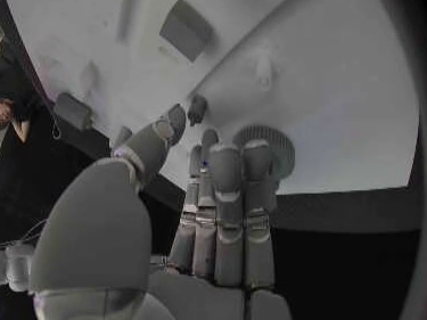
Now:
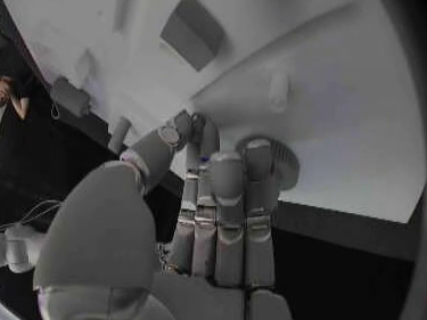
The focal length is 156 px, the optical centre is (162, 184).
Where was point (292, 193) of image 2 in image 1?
[290, 181]
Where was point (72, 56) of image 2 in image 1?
[77, 67]
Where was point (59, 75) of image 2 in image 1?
[63, 90]
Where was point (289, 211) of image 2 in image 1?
[289, 205]
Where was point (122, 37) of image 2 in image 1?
[124, 46]
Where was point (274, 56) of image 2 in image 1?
[257, 44]
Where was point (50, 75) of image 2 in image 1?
[53, 91]
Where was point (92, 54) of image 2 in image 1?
[96, 65]
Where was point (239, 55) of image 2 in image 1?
[226, 47]
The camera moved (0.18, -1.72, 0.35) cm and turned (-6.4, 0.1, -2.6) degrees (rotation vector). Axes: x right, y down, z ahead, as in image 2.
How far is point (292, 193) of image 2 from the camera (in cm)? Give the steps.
In image 1: (290, 181)
Lens distortion: too large to triangulate
Depth ≈ 13.9 cm
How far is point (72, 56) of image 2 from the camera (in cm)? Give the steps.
In image 1: (77, 67)
Lens distortion: too large to triangulate
Depth ≈ 11.3 cm
